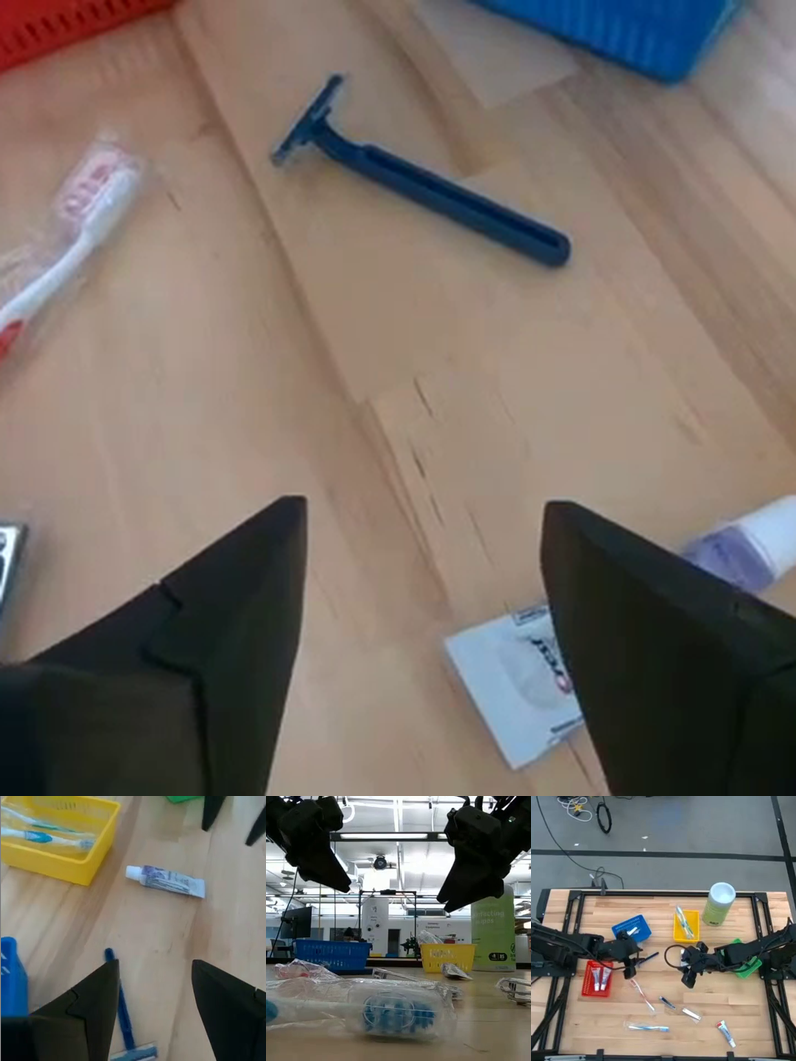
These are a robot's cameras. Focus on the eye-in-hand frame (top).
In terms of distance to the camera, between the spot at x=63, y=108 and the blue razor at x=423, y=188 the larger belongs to the spot at x=63, y=108.
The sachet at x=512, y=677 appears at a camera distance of 0.19 m.
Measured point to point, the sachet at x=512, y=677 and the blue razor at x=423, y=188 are 0.16 m apart.
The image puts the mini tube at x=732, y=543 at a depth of 0.18 m.
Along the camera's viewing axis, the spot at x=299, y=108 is 0.29 m out.
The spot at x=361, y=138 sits 0.28 m from the camera.
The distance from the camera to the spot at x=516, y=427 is 0.22 m.
